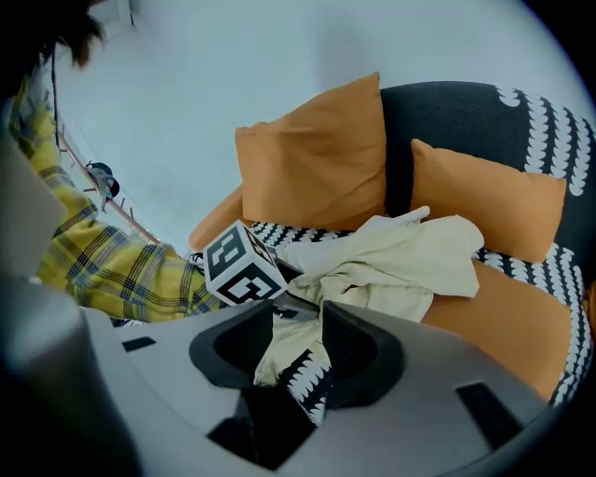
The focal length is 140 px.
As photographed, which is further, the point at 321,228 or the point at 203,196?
the point at 203,196

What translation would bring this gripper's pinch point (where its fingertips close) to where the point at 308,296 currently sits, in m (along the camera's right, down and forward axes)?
(0.024, 0.056, 0.131)

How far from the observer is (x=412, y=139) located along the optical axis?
0.737ft

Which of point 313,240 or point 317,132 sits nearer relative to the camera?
point 317,132

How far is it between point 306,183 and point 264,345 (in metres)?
0.329

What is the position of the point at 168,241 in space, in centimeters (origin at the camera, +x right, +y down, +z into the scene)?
(-121.9, 6.0, 103.4)

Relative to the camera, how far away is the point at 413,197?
0.239 meters

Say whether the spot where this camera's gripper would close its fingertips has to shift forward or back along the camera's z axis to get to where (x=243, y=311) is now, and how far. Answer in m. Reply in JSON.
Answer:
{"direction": "back", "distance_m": 0.036}

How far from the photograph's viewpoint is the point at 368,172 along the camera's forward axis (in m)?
0.281

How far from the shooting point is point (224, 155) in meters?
1.014

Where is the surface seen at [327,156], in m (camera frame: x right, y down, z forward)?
(0.063, -0.176, 0.287)

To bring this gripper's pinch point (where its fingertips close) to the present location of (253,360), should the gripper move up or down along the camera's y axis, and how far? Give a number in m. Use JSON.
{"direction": "down", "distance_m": 0.026}

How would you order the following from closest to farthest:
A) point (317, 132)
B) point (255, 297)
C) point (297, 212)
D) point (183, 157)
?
1. point (255, 297)
2. point (317, 132)
3. point (297, 212)
4. point (183, 157)

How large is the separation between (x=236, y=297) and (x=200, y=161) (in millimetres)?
1383

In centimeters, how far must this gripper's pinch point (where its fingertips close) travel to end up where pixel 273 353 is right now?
21.3

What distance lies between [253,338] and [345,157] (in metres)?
0.334

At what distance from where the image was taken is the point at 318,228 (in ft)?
1.297

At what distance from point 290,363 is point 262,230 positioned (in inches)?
17.61

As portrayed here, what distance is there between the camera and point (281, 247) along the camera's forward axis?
413mm

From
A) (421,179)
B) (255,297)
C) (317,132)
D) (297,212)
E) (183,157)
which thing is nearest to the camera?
(255,297)

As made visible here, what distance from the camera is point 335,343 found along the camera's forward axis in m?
0.074

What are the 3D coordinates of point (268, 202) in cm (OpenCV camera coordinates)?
(-9.7, -10.4, 43.7)

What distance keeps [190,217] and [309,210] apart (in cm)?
127.5

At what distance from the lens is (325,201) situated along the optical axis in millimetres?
330

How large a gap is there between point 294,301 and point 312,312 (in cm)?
4.4

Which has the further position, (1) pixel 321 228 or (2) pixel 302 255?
(1) pixel 321 228

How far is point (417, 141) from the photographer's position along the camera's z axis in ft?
0.621
